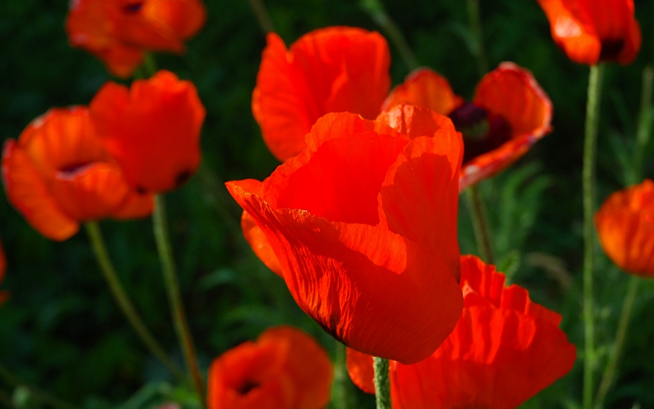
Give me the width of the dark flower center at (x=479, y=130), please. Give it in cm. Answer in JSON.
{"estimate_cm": 3.0}
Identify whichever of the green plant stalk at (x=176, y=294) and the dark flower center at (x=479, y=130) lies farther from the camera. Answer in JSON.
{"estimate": "green plant stalk"}
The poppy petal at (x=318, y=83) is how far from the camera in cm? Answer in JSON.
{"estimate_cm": 48.8}
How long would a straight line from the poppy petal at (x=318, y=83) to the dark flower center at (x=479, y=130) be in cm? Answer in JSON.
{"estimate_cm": 10.8}
